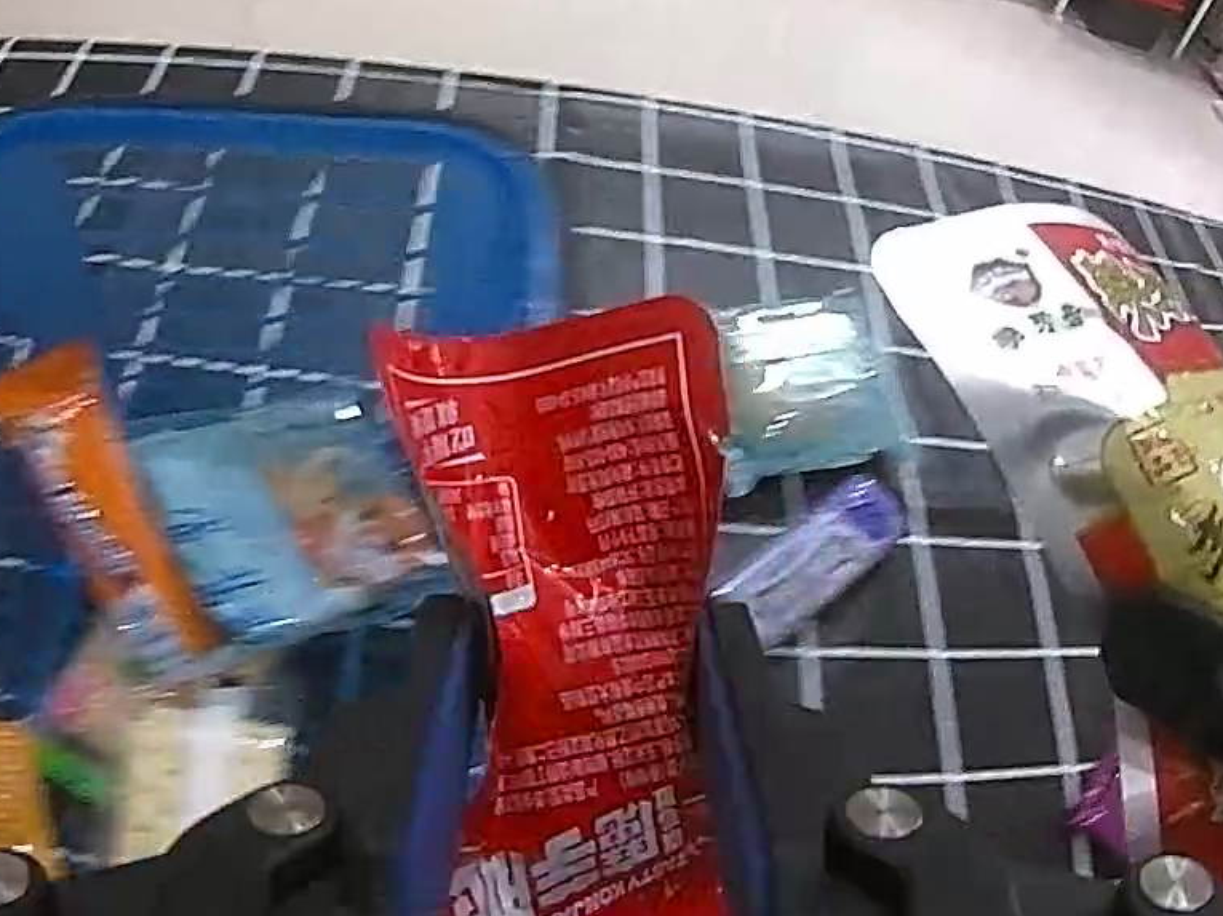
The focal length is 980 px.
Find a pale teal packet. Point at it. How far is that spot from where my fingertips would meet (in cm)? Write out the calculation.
Where the fingertips would meet: at (577, 624), depth ≈ 13.1 cm
Pale teal packet: at (798, 392), depth ≈ 34.9 cm
Ahead = object depth - fingertip depth = 34.9 - 13.1 = 21.8 cm
Right of the fingertips ≈ 7.9 cm
Down from the fingertips ≈ -2.6 cm
Distance = √(ahead² + right² + down²) = √(21.8² + 7.9² + (-2.6)²) = 23.3 cm
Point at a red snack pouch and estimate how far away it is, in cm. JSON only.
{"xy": [565, 608], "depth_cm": 11.5}
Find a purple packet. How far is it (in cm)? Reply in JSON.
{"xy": [803, 557], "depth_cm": 32.2}
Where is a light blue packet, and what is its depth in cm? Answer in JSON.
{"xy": [293, 528], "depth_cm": 27.0}
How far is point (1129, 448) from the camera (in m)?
0.132
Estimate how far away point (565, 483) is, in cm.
11.6
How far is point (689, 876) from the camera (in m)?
0.115
